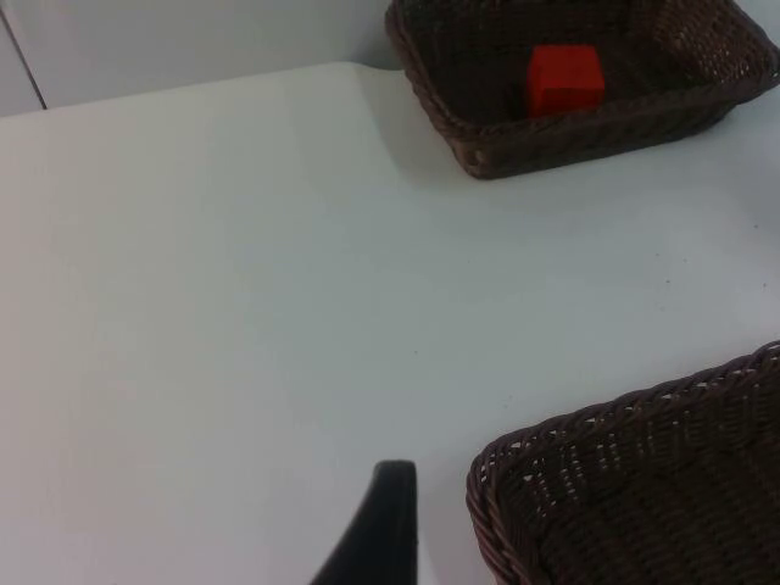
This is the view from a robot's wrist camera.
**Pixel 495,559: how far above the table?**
6.0 cm.

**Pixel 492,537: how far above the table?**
6.2 cm.

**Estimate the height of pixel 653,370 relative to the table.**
0.0 cm.

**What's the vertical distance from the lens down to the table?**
42.6 cm.

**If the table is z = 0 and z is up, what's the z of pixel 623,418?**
6.0 cm.

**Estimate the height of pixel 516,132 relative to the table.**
6.8 cm.

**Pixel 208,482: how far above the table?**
0.0 cm.

